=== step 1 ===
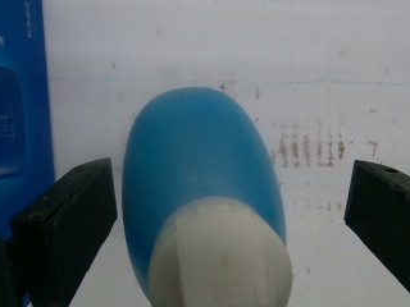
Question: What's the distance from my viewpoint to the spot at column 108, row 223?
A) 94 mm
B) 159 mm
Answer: A

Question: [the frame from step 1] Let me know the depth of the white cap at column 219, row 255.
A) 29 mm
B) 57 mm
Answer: B

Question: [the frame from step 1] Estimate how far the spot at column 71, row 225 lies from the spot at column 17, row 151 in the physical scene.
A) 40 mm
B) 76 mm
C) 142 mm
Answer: C

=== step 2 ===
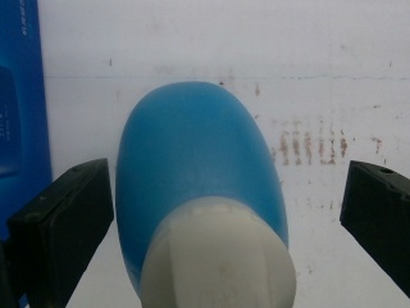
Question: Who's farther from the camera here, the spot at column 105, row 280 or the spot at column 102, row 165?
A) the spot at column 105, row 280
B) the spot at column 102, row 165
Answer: A

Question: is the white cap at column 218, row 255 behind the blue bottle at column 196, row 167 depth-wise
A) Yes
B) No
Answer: B

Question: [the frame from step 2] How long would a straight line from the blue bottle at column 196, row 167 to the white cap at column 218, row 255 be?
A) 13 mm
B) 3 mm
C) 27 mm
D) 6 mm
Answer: C

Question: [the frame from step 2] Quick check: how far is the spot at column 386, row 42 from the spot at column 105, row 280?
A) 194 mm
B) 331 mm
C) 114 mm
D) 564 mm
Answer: B

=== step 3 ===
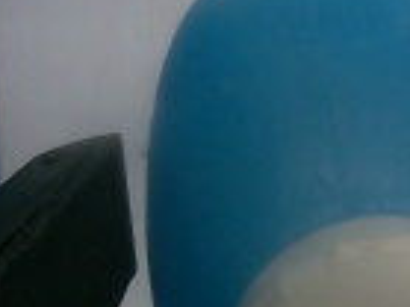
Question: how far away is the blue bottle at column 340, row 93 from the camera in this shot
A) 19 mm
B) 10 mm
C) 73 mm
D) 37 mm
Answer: C

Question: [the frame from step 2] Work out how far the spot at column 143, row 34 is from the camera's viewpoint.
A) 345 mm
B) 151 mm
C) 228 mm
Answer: C

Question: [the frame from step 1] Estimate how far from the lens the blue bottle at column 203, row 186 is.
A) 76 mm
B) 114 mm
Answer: A

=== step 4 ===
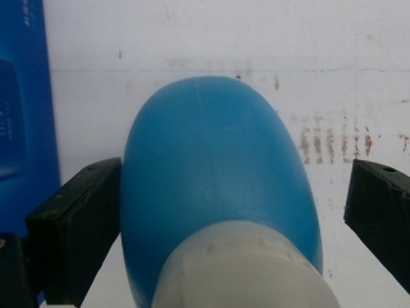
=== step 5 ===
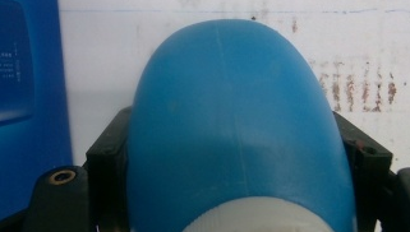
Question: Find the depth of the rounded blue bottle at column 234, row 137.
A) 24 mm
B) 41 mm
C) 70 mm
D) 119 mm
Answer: C

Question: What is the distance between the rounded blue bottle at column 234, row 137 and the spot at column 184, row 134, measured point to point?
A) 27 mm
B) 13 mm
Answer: B

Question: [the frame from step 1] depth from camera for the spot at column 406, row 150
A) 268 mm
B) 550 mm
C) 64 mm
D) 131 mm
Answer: A

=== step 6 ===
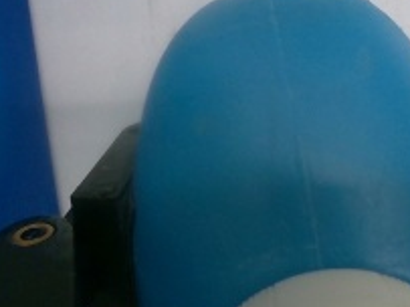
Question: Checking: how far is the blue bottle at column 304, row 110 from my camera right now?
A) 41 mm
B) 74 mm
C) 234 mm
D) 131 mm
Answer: B

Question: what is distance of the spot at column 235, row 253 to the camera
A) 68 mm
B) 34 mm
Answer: A

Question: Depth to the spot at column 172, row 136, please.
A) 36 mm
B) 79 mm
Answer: B

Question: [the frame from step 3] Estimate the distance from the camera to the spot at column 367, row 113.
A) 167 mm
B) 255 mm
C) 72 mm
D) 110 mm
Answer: C

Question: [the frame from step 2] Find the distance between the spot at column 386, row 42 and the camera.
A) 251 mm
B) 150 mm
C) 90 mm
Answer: A

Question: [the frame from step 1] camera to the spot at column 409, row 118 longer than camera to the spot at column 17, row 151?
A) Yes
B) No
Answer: A

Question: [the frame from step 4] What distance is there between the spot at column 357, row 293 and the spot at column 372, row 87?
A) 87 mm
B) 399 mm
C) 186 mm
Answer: C

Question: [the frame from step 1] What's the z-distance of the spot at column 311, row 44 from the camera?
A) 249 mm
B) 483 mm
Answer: A

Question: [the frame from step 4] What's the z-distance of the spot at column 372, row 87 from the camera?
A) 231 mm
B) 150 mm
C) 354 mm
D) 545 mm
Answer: A

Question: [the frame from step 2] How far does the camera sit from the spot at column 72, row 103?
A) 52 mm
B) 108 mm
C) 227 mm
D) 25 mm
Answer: C

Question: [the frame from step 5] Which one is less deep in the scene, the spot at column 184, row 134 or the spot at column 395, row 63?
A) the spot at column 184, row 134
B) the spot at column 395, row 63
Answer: A

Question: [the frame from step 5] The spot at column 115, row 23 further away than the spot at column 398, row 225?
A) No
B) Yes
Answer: B

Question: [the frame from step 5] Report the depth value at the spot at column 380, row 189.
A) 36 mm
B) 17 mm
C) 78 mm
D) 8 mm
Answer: C

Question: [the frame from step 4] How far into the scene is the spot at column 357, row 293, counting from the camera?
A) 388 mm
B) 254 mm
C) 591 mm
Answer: B

